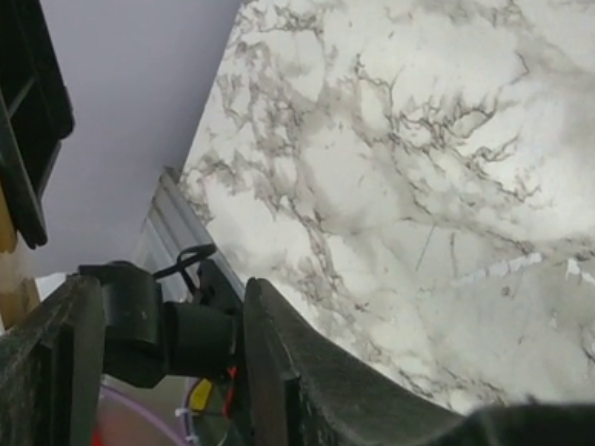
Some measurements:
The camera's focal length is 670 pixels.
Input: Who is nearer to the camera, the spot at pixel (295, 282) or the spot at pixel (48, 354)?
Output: spot at pixel (48, 354)
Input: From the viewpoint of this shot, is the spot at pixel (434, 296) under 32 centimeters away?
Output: no
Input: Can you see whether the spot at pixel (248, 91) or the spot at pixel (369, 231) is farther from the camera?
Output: spot at pixel (248, 91)
